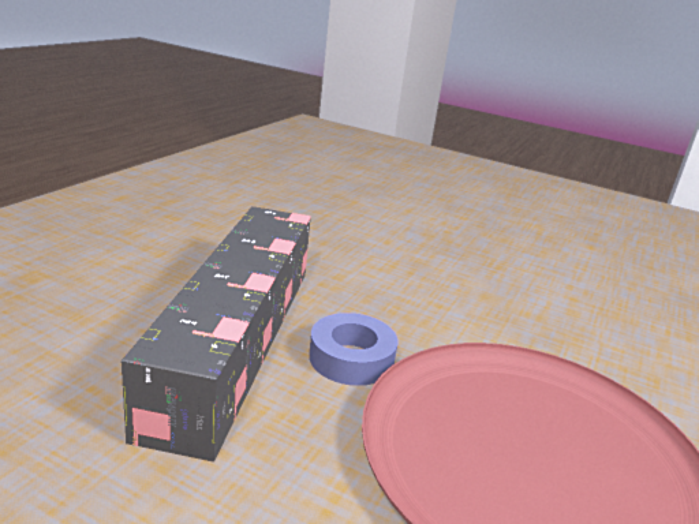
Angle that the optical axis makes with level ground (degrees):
27 degrees
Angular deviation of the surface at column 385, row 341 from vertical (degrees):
89 degrees
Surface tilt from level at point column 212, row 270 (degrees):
0 degrees
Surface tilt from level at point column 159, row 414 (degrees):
90 degrees
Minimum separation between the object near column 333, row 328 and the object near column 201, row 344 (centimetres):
2.7 centimetres
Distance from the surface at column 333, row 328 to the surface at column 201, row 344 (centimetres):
12.0 centimetres
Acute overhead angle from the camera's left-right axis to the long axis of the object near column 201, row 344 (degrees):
81 degrees
